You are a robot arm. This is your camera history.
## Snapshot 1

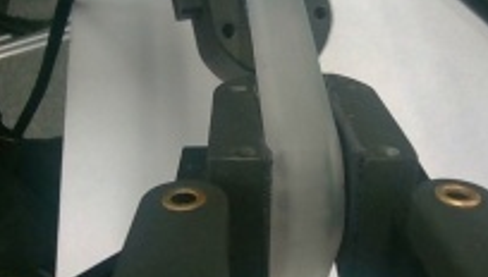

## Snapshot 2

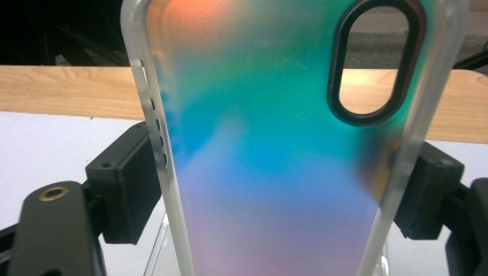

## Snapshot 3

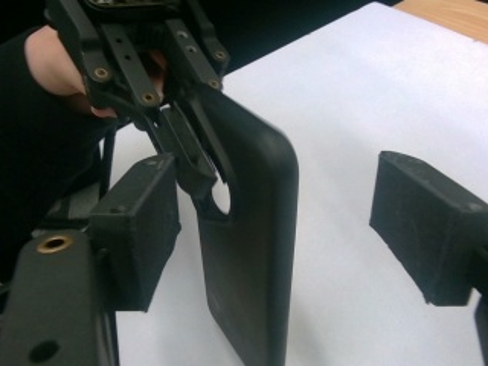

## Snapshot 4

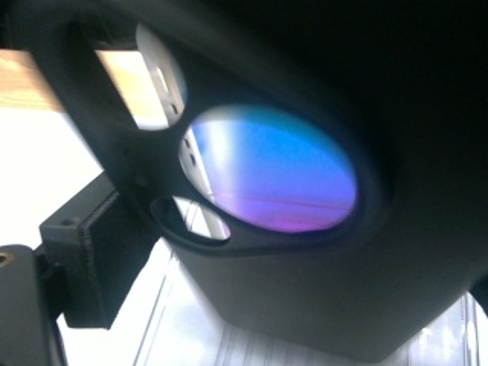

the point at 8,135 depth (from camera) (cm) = 29.5
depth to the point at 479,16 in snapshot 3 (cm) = 45.5
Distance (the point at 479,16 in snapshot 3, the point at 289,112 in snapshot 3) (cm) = 31.4
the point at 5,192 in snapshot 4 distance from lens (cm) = 26.2
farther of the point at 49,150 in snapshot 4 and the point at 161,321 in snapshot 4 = point at 49,150 in snapshot 4
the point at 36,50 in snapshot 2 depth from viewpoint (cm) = 117.6
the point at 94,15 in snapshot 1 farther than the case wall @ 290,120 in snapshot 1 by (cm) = 28.7
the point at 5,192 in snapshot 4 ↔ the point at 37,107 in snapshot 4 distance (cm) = 11.6
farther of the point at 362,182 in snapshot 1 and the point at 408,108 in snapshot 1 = point at 408,108 in snapshot 1
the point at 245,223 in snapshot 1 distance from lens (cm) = 7.9
